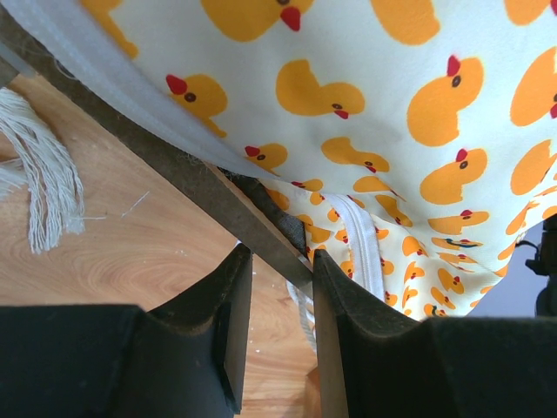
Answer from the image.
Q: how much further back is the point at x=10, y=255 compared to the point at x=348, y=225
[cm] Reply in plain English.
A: Along the optical axis, the point at x=10, y=255 lies beyond the point at x=348, y=225 by 2.4 cm.
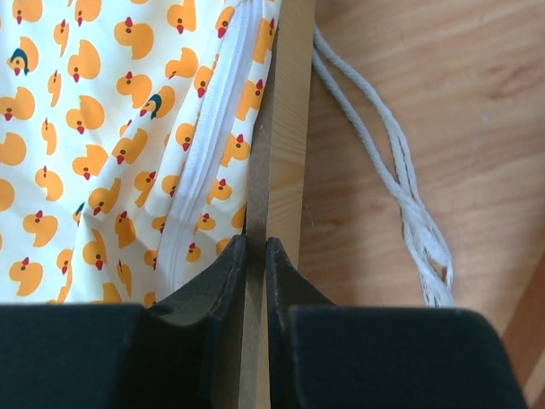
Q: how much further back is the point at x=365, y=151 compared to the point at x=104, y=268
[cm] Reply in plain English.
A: Along the optical axis, the point at x=365, y=151 lies beyond the point at x=104, y=268 by 6.5 cm.
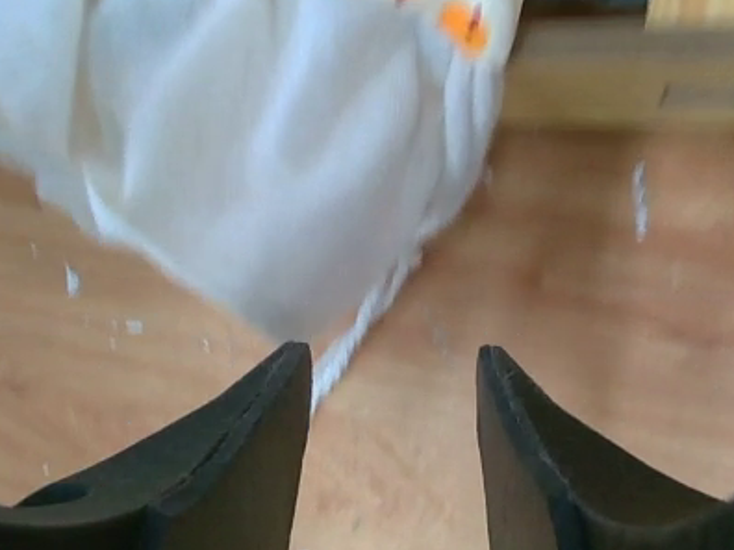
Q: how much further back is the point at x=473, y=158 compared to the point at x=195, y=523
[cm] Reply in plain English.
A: Along the optical axis, the point at x=473, y=158 lies beyond the point at x=195, y=523 by 10.7 cm.
